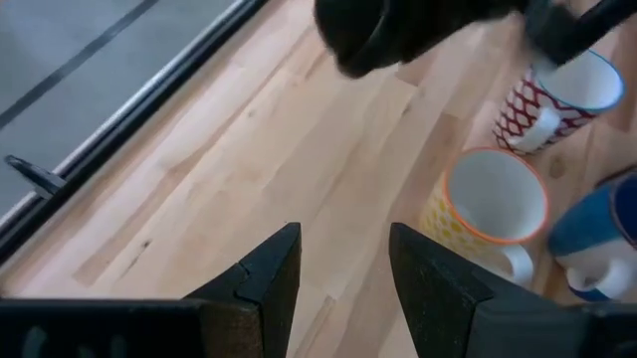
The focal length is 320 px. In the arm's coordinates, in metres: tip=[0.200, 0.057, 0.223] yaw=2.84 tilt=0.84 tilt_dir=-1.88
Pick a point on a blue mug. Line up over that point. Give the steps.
Blue mug: at (593, 233)
Where the gripper would land: (330, 313)
Offset right in the image ≈ 0.225 m
Offset up in the image ≈ 0.054 m
Image right, in the arm's axes = (cos(yaw), sin(yaw)) = (cos(2.84), sin(2.84)) = (-0.955, 0.297)
Image up, in the arm's axes = (-sin(yaw), cos(yaw)) = (-0.297, -0.955)
Move = offset right × image right + offset up × image up = 0.225 × (-0.955, 0.297) + 0.054 × (-0.297, -0.955) = (-0.231, 0.015) m
Target = tip + move = (0.200, 0.057) + (-0.231, 0.015) = (-0.031, 0.072) m
Distance to move = √((-0.231)² + 0.015²) = 0.231 m
Lined up to begin with (within 0.02 m)? 0.231 ≥ 0.02, so no
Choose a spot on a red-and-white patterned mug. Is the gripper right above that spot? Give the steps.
Red-and-white patterned mug: at (555, 99)
Where the gripper would land: (330, 313)
Offset right in the image ≈ 0.213 m
Offset up in the image ≈ 0.175 m
Image right, in the arm's axes = (cos(yaw), sin(yaw)) = (cos(2.84), sin(2.84)) = (-0.955, 0.297)
Image up, in the arm's axes = (-sin(yaw), cos(yaw)) = (-0.297, -0.955)
Move = offset right × image right + offset up × image up = 0.213 × (-0.955, 0.297) + 0.175 × (-0.297, -0.955) = (-0.255, -0.104) m
Target = tip + move = (0.200, 0.057) + (-0.255, -0.104) = (-0.055, -0.047) m
Distance to move = √((-0.255)² + (-0.104)²) = 0.275 m
Lined up (within 0.02 m)? 0.275 ≥ 0.02, so no
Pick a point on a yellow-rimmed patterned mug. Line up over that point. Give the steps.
Yellow-rimmed patterned mug: at (485, 212)
Where the gripper would land: (330, 313)
Offset right in the image ≈ 0.161 m
Offset up in the image ≈ 0.094 m
Image right, in the arm's axes = (cos(yaw), sin(yaw)) = (cos(2.84), sin(2.84)) = (-0.955, 0.297)
Image up, in the arm's axes = (-sin(yaw), cos(yaw)) = (-0.297, -0.955)
Move = offset right × image right + offset up × image up = 0.161 × (-0.955, 0.297) + 0.094 × (-0.297, -0.955) = (-0.182, -0.042) m
Target = tip + move = (0.200, 0.057) + (-0.182, -0.042) = (0.018, 0.015) m
Distance to move = √((-0.182)² + (-0.042)²) = 0.187 m
Lined up to begin with (within 0.02 m)? 0.187 ≥ 0.02, so no
